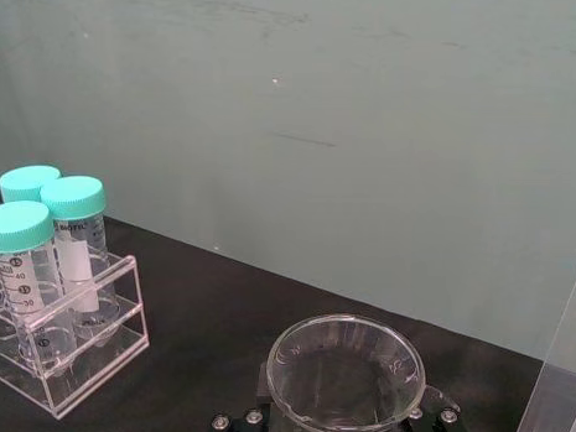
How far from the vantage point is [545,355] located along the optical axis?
75.1cm

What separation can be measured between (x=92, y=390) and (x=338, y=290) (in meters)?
0.619

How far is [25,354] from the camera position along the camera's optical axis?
0.969ft

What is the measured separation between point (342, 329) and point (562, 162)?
562 mm

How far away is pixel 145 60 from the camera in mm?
854

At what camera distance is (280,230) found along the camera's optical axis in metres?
0.888

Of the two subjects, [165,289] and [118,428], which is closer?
[118,428]

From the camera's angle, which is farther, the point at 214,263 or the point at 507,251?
the point at 507,251

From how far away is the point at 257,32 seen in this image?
729mm

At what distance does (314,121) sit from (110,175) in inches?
20.03

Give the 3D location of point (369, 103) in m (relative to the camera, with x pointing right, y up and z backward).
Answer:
(0.117, 0.161, -0.691)

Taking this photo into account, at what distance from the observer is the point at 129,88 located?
35.49 inches

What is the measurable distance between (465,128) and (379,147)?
12.8 centimetres

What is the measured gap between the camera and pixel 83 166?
1071 millimetres

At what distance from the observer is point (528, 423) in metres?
0.271

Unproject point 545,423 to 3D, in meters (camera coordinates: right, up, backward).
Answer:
(0.145, -0.117, -0.267)

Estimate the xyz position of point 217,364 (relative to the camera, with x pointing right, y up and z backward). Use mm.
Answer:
(-47, -101, -333)

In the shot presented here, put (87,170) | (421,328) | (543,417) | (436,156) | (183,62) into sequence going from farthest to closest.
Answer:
(87,170)
(183,62)
(436,156)
(421,328)
(543,417)

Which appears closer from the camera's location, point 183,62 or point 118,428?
point 118,428

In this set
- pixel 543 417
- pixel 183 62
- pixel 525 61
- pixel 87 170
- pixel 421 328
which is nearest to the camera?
pixel 543 417

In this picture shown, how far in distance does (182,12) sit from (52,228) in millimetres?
608

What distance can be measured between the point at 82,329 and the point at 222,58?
0.575 metres

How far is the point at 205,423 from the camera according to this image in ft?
0.959
